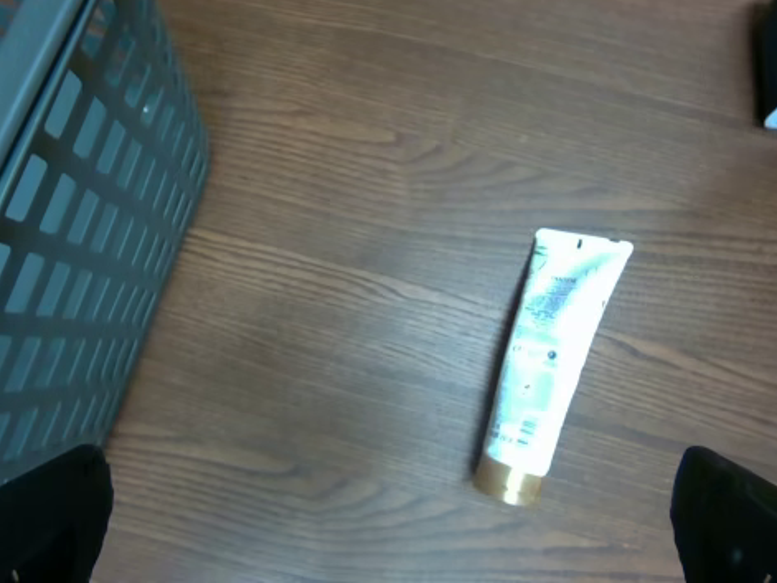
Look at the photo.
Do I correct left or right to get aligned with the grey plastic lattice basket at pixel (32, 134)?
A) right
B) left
B) left
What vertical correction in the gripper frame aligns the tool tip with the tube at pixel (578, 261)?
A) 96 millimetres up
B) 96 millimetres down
B) 96 millimetres down
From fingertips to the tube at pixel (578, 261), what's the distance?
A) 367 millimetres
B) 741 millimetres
A) 367 millimetres
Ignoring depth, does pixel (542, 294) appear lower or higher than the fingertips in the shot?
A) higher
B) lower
A) higher
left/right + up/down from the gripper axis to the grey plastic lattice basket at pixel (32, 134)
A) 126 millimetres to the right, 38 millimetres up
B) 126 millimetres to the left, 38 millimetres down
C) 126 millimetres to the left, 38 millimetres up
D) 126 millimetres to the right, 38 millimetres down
C) 126 millimetres to the left, 38 millimetres up
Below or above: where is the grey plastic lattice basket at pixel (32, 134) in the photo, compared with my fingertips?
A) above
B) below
A) above
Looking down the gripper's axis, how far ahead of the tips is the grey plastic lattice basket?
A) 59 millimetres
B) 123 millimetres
B) 123 millimetres
